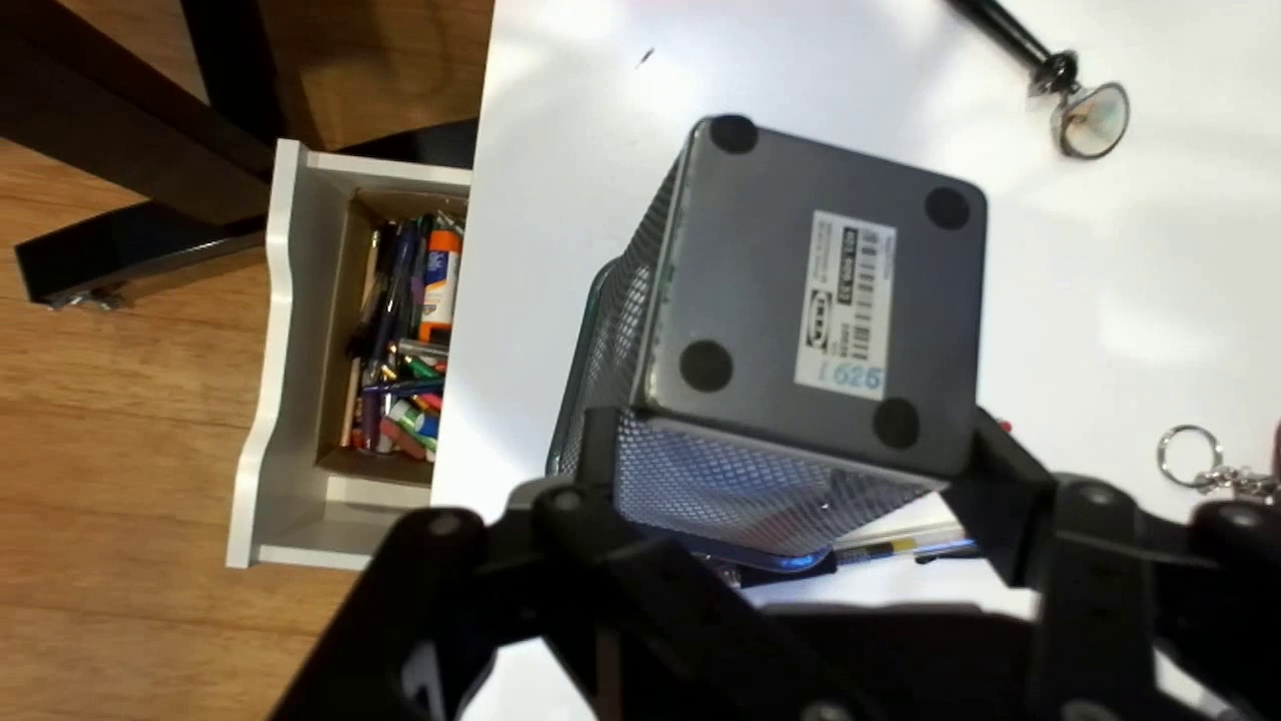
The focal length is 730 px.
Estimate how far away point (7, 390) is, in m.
1.03
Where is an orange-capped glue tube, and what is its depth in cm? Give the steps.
Position in the image: (442, 241)
Edges: (434, 329), (446, 230)
Span in the image = √((446 − 434)² + (329 − 230)²) = 100 px
Physical span ≈ 8.7 cm
Distance from the camera = focal length × physical span / span in the image = 730 × 8.7 / 100 = 63.5 cm
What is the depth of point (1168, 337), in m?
0.30
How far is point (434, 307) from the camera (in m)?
0.63
